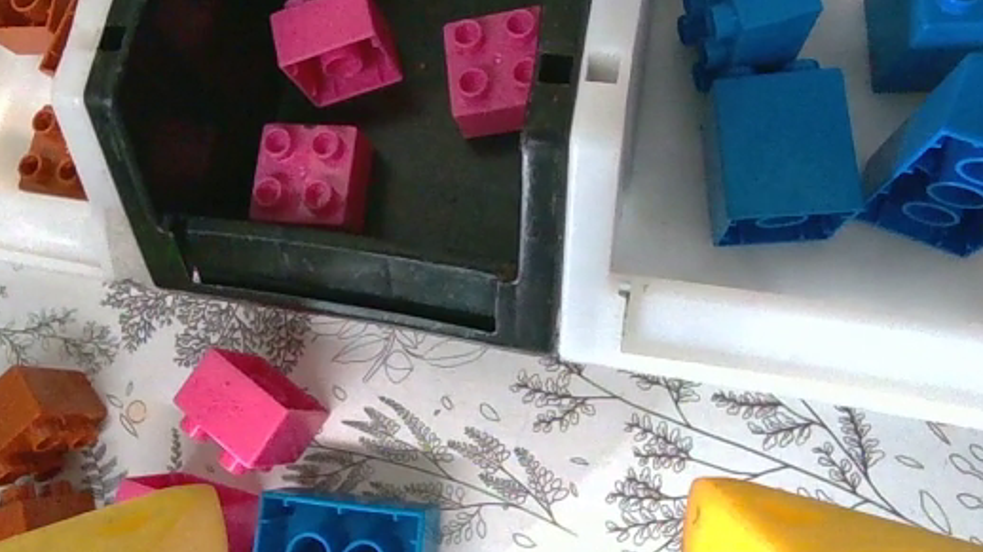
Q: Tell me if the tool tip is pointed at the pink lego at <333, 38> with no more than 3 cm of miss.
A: no
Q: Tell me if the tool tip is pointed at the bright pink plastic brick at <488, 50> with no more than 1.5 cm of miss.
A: no
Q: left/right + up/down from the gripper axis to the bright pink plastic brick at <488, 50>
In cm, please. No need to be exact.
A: right by 1 cm and up by 3 cm
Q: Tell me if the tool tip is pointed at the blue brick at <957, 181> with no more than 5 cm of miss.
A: no
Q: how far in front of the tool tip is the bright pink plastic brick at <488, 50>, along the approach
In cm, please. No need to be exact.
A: 16 cm
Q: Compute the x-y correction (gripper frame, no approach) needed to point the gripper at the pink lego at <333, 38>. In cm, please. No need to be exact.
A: left by 3 cm and up by 3 cm
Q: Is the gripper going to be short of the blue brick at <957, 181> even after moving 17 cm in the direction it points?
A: no
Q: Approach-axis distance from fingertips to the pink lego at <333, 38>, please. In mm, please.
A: 159 mm
